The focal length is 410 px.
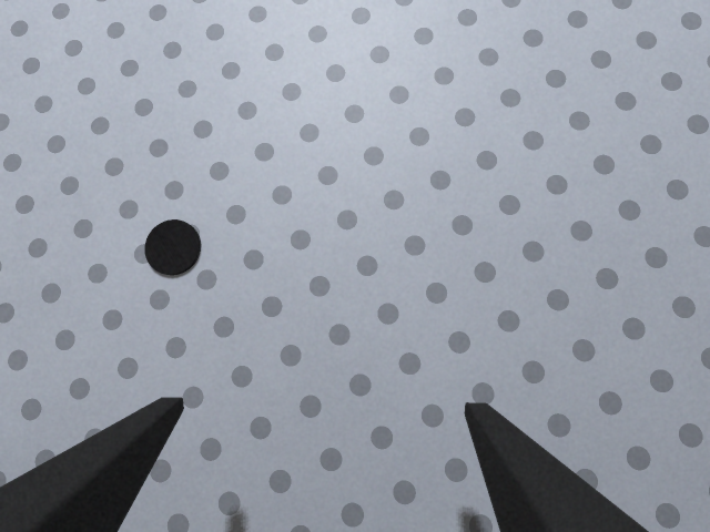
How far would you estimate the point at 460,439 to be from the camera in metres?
0.17

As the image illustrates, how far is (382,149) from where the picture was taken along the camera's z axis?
0.19 metres

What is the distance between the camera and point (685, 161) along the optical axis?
179mm

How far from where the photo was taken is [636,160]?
0.18m

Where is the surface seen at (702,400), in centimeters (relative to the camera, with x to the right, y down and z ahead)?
(14.0, 5.4, 16.4)

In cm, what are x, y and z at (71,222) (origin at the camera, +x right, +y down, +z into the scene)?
(-13.2, -2.0, 19.0)

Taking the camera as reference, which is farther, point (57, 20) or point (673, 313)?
point (57, 20)

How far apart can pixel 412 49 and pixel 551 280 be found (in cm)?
12.5

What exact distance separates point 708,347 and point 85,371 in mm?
264

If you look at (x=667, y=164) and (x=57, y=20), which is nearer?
(x=667, y=164)

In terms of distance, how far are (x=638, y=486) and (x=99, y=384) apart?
22.7 centimetres

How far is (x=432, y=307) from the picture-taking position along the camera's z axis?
17.5 centimetres

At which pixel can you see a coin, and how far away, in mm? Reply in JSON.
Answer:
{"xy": [172, 247], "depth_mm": 183}

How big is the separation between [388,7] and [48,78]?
17.2 cm

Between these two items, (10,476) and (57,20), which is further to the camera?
(57,20)

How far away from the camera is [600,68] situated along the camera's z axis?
18.7 centimetres

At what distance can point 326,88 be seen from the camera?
0.19 meters

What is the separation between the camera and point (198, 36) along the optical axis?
20.1 cm
